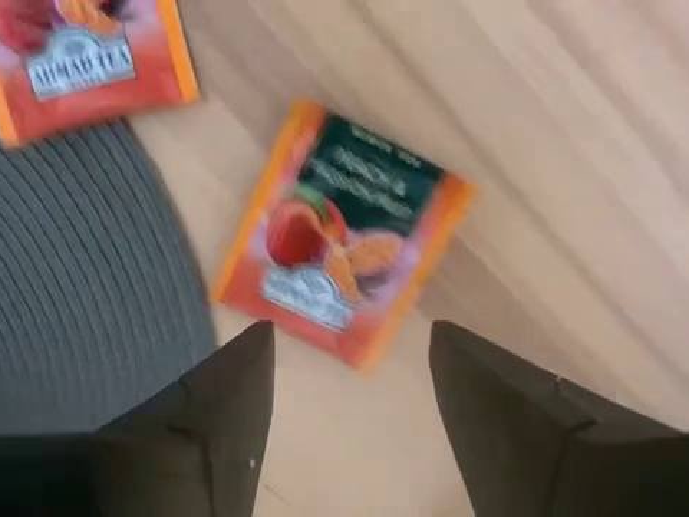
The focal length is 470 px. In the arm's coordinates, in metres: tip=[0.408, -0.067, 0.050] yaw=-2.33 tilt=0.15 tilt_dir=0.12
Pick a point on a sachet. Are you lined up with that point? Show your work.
Sachet: pixel (339, 236)
Where the gripper would land: (361, 276)
Offset right in the image ~ -0.007 m
Offset up in the image ~ 0.014 m
Image right, in the arm's axes = (cos(yaw), sin(yaw)) = (cos(-2.33), sin(-2.33)) = (-0.688, -0.725)
Image up, in the arm's axes = (-sin(yaw), cos(yaw)) = (0.725, -0.688)
Move = offset right * image right + offset up * image up = -0.007 * (-0.688, -0.725) + 0.014 * (0.725, -0.688) = (0.015, -0.005) m
Target = tip + move = (0.408, -0.067) + (0.015, -0.005) = (0.423, -0.072) m
Length of the move = sqrt(0.015**2 + (-0.005)**2) = 0.016 m
Lined up (within 0.02 m)? 0.016 < 0.02, so yes
